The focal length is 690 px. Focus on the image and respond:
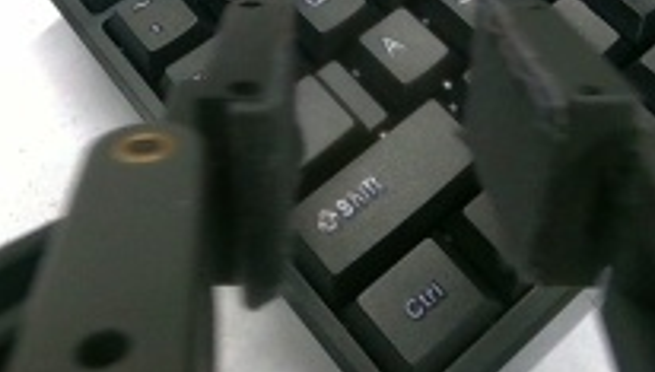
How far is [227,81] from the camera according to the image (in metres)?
0.081

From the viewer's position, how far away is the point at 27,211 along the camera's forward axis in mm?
145

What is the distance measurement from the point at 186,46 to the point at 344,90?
0.034 meters

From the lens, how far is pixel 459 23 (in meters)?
0.134

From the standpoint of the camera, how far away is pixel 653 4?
0.441 feet

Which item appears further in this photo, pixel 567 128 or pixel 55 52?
pixel 55 52

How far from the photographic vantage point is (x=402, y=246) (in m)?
0.122

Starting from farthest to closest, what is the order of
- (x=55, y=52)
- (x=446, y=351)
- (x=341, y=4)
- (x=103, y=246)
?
(x=55, y=52)
(x=341, y=4)
(x=446, y=351)
(x=103, y=246)

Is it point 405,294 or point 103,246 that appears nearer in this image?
point 103,246

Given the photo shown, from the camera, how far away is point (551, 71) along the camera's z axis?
8.2 cm

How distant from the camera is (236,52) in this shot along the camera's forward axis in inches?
3.43

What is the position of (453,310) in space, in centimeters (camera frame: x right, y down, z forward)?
(2.1, 2.0, 11.5)

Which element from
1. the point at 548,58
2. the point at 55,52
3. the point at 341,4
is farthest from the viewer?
the point at 55,52

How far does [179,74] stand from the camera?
128mm

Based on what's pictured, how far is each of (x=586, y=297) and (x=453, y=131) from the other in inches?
1.60

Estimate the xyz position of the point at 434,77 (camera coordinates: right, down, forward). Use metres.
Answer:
(0.021, -0.021, 0.132)

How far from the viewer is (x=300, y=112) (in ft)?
0.422

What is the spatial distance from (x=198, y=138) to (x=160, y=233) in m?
0.017

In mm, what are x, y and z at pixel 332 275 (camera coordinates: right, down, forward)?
(1, 15, 118)

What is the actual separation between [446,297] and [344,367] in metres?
0.020

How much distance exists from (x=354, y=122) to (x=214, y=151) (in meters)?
0.051

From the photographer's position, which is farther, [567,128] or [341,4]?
[341,4]

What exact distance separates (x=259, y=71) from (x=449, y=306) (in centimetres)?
5.5
